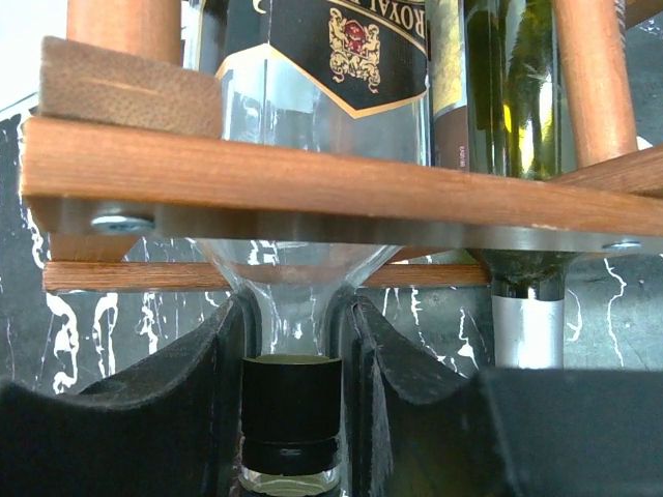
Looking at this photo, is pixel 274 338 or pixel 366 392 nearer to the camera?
pixel 366 392

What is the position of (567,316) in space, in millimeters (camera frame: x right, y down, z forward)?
(127, 37, 243)

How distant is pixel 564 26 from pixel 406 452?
10.9cm

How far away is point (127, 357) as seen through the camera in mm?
311

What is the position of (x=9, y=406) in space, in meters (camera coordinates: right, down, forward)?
(-0.026, 0.013, 0.036)

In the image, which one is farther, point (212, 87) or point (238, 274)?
point (238, 274)

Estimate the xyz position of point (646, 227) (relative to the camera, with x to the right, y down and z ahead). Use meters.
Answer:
(0.064, -0.004, 0.091)

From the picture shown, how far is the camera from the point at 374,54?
0.391 feet

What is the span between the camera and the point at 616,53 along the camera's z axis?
107 mm

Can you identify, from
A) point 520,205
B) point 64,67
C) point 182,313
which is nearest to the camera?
point 64,67

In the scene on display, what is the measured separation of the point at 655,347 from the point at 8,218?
17.91 inches

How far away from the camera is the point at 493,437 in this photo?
0.112ft

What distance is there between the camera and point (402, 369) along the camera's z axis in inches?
3.26

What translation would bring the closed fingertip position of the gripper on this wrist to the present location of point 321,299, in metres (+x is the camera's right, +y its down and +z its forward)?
(0.008, -0.005, -0.026)

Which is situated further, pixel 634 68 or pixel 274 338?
pixel 634 68

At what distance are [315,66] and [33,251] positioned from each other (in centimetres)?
33.4

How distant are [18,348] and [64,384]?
54 mm

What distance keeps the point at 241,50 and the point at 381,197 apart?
66 mm

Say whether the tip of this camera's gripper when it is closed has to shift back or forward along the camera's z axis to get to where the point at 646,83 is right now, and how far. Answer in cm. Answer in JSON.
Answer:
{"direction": "forward", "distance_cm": 9.8}

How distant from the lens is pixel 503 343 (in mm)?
196

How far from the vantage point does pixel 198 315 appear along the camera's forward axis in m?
0.30

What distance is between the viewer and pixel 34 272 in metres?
0.34

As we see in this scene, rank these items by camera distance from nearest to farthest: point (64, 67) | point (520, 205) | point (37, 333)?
point (64, 67)
point (520, 205)
point (37, 333)

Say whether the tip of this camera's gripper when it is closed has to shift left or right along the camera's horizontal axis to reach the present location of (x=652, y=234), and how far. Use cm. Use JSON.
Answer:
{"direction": "right", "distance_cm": 7.6}

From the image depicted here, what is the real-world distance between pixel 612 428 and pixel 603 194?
0.07 metres

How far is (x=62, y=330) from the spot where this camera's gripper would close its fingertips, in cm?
26.6

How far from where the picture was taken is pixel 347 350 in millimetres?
116
